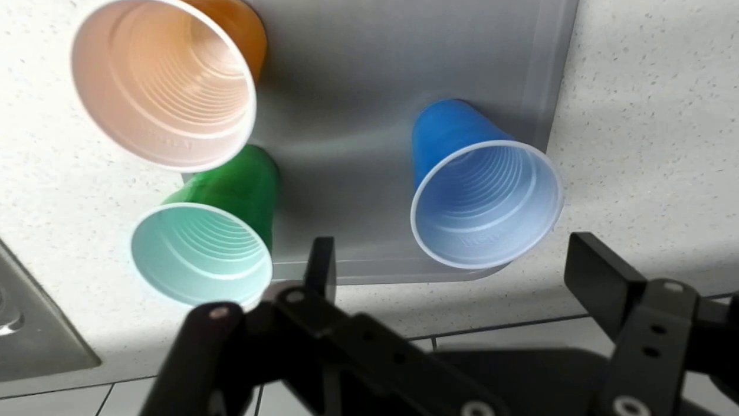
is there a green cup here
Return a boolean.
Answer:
True
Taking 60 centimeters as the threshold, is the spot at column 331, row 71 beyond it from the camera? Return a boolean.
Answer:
False
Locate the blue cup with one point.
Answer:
column 448, row 128
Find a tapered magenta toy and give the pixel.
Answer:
Tapered magenta toy not visible.
